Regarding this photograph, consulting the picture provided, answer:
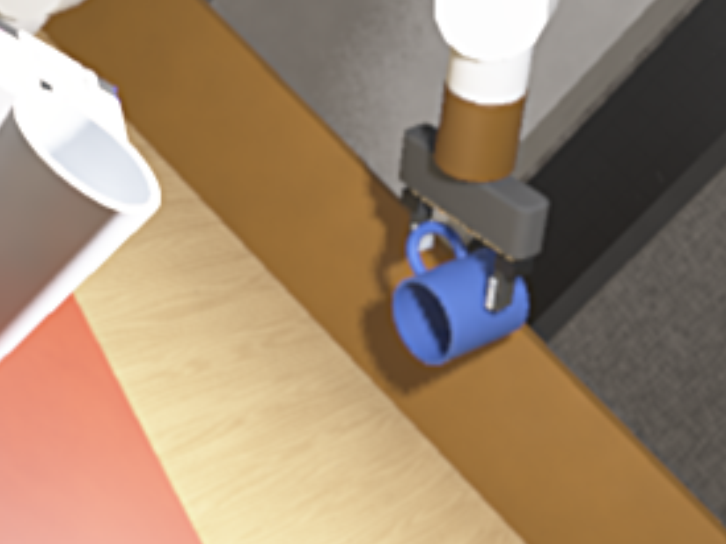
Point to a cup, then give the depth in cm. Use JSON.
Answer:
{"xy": [17, 238], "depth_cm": 70.0}

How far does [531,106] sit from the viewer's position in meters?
2.64

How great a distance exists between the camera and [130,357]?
4.452 feet

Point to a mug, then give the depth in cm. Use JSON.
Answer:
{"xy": [460, 302], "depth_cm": 146.8}

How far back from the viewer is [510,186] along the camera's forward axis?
4.655 ft

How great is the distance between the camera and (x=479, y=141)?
1394mm

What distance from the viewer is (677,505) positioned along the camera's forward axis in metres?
1.55
